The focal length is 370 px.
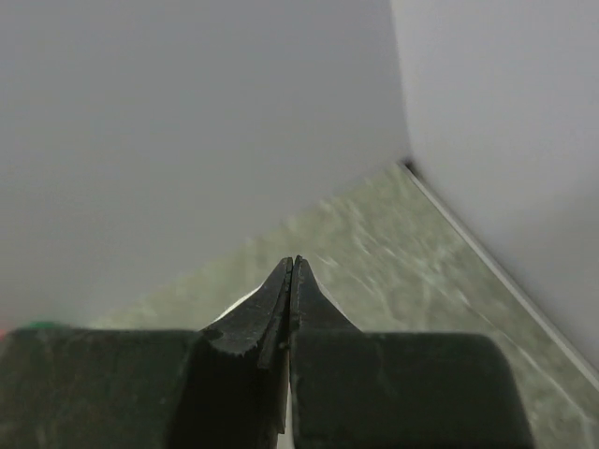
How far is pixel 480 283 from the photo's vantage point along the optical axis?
1.784 feet

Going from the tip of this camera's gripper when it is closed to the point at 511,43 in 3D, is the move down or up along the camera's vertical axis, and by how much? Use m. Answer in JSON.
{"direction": "up", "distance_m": 0.184}

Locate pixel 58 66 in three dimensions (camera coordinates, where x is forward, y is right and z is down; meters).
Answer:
(0.430, -0.294, -0.185)

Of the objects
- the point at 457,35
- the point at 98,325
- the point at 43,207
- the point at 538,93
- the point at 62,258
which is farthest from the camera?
the point at 98,325

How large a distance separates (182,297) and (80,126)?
0.35m

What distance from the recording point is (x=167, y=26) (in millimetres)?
441

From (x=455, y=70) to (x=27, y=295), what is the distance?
77.3cm

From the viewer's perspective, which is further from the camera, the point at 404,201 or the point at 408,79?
the point at 404,201

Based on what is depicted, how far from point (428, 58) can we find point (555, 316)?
38.9cm

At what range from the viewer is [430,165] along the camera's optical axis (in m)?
0.66

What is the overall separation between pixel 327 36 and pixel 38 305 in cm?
68.5

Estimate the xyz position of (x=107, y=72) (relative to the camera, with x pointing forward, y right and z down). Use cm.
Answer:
(45.2, -24.8, -18.7)

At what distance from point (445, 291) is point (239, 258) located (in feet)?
1.25

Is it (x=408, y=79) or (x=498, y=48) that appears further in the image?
(x=408, y=79)

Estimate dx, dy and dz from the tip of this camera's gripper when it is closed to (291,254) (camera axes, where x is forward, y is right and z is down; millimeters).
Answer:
(535, -24, 41)

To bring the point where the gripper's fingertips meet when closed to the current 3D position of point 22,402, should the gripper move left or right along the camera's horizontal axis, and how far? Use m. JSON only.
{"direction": "left", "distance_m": 0.018}

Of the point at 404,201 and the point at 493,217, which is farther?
the point at 404,201

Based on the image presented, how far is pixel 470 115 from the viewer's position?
1.500ft

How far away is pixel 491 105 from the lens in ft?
1.33

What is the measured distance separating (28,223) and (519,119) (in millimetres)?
676

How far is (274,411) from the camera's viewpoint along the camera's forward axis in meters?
0.07

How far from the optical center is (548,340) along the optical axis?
1.560 ft

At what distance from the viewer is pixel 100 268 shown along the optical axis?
2.170 ft

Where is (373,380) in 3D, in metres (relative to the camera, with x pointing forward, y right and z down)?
(0.031, 0.006, 0.013)

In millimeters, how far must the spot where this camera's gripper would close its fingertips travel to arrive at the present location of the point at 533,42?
310

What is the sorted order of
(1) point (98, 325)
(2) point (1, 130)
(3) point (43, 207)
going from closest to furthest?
(2) point (1, 130) < (3) point (43, 207) < (1) point (98, 325)

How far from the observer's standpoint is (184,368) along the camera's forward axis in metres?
0.03
